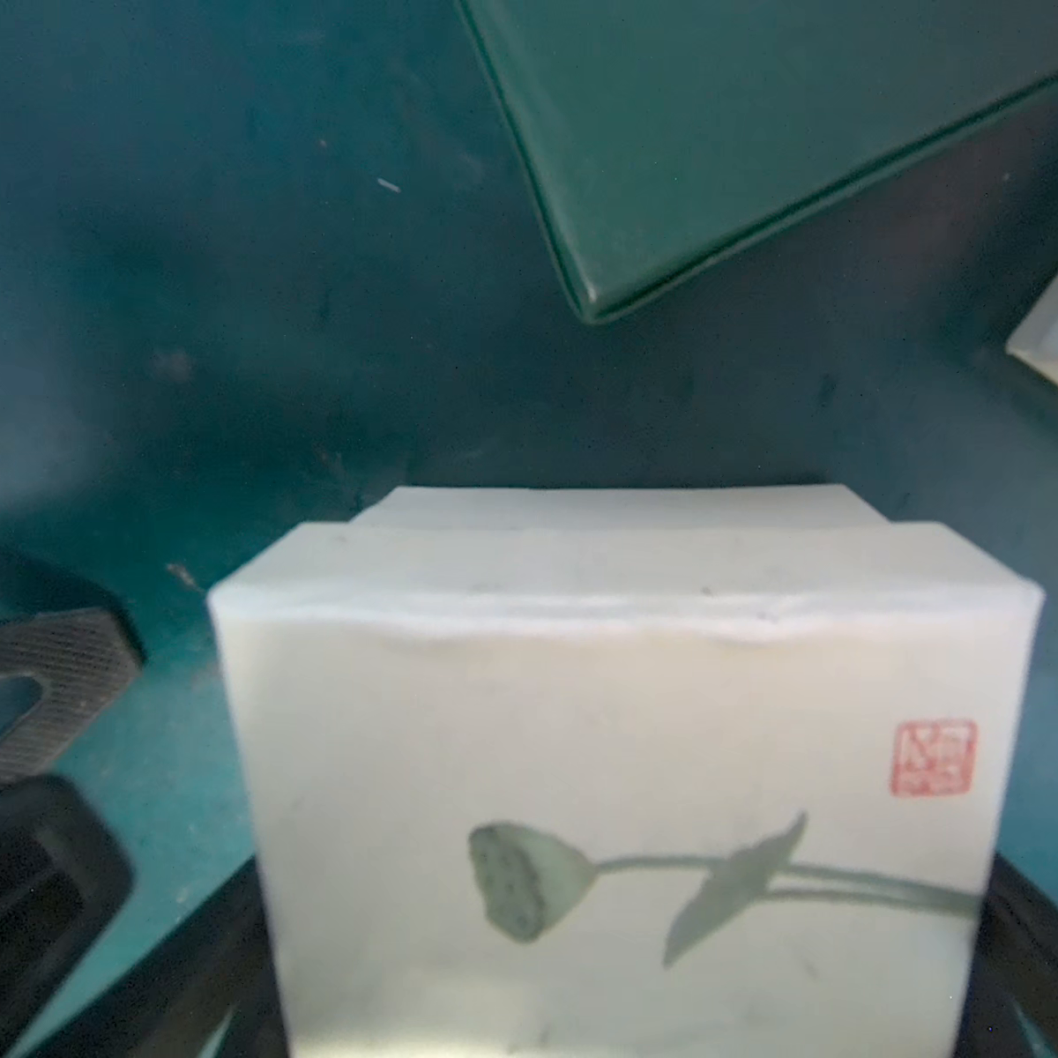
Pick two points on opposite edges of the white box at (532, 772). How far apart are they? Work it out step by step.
Physical size ≈ 8.9 cm
Endpoints: (245, 772), (1007, 772)
Size in pixels = 1007 - 245 = 762 px
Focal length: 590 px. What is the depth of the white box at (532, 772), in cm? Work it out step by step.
Depth = focal length * physical size / size in pixels = 590 * 8.9 / 762 = 6.9 cm
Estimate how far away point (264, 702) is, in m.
0.065
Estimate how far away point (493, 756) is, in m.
0.069
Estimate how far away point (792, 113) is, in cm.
6.8
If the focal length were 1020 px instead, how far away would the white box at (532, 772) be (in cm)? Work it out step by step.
Depth = focal length * physical size / size in pixels = 1020 * 8.9 / 762 = 11.9 cm
